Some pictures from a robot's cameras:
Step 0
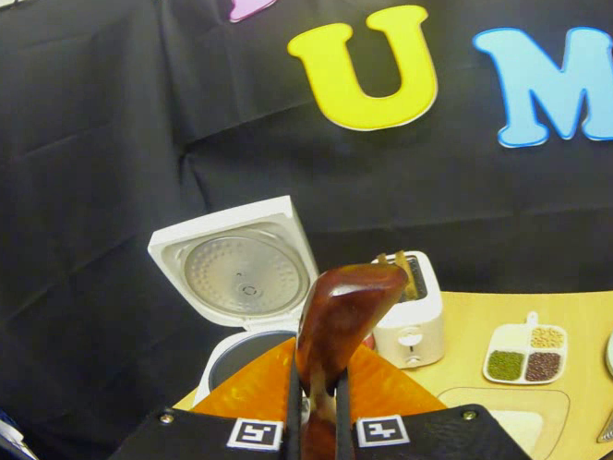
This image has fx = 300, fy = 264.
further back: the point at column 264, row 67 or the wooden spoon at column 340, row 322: the point at column 264, row 67
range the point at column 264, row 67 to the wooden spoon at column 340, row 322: 78.2 cm
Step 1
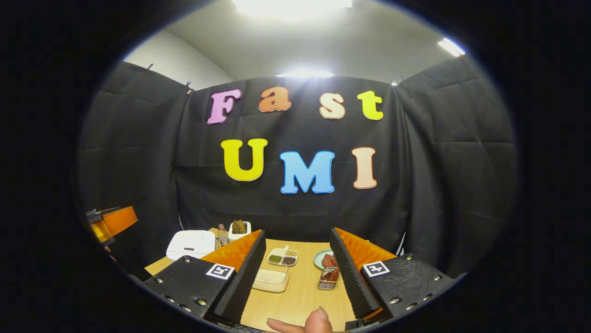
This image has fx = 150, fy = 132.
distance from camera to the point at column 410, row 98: 73.8 cm
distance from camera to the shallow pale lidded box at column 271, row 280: 47.1 cm
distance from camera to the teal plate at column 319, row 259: 62.0 cm
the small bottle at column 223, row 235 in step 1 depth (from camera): 62.9 cm
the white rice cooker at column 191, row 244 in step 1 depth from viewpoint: 46.0 cm
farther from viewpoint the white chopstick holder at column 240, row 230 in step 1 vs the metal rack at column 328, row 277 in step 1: the white chopstick holder
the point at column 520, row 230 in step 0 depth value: 54.8 cm
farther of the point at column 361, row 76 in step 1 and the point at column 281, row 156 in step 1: the point at column 361, row 76 in step 1
